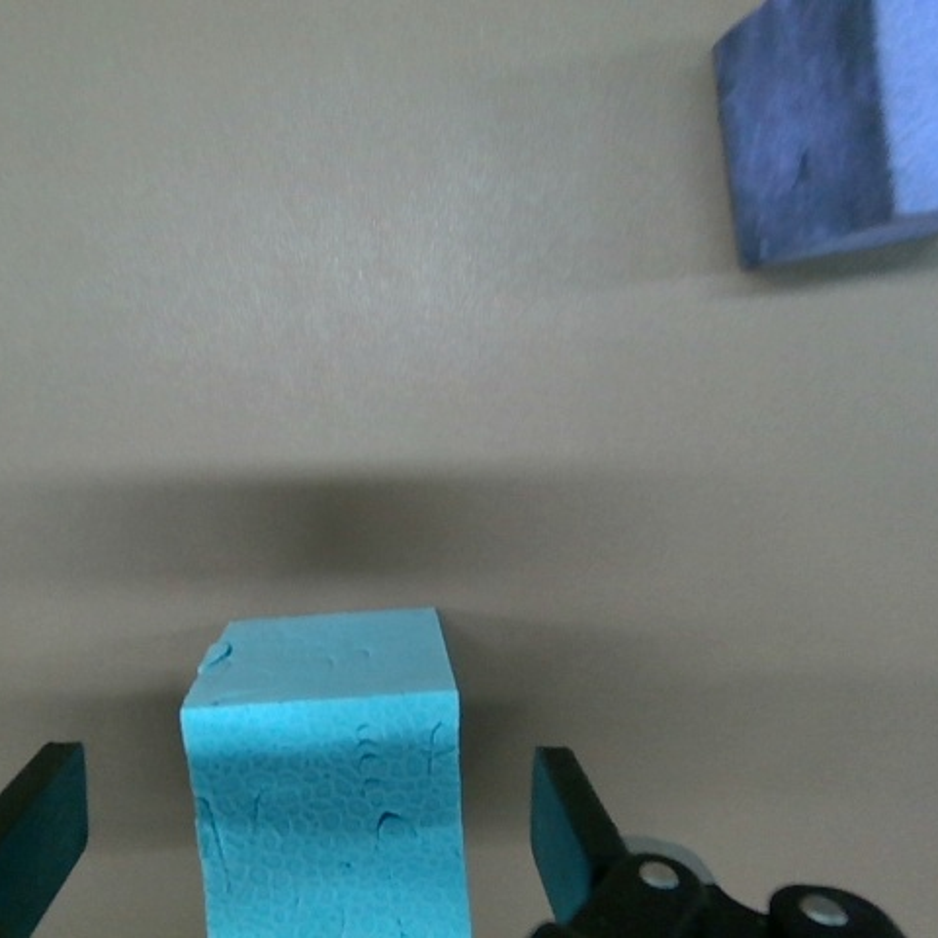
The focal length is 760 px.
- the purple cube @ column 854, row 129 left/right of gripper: Right
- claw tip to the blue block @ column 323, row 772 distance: 0.4 inches
